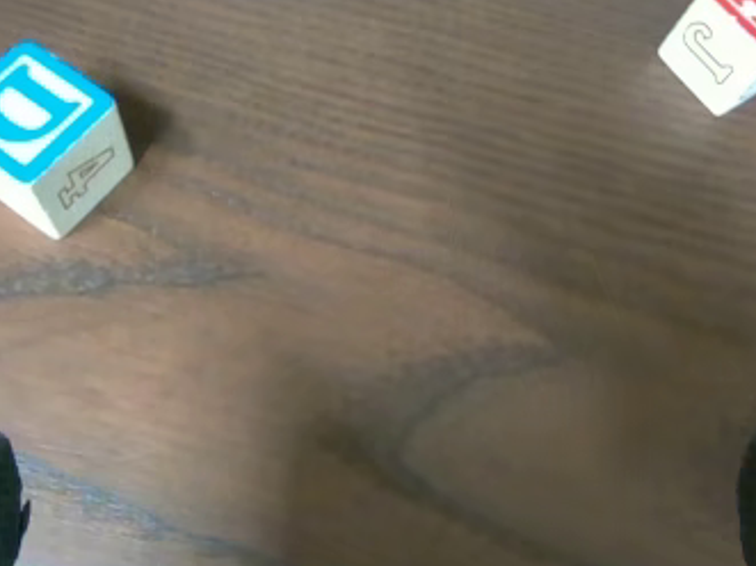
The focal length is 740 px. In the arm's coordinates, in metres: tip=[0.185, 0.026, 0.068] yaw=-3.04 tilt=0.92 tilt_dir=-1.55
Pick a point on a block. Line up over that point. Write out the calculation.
Block: at (33, 128)
Going straight down, the gripper lands at: (326, 538)
Offset right in the image ≈ -0.071 m
Offset up in the image ≈ 0.081 m
Image right, in the arm's axes = (cos(yaw), sin(yaw)) = (cos(-3.04), sin(-3.04)) = (-0.995, -0.101)
Image up, in the arm's axes = (-sin(yaw), cos(yaw)) = (0.101, -0.995)
Move = offset right × image right + offset up × image up = -0.071 × (-0.995, -0.101) + 0.081 × (0.101, -0.995) = (0.079, -0.073) m
Goal = tip + move = (0.185, 0.026) + (0.079, -0.073) = (0.264, -0.047) m
Distance to move = √(0.079² + (-0.073)²) = 0.108 m
Already lined up (within 0.02 m)? 0.108 ≥ 0.02, so no
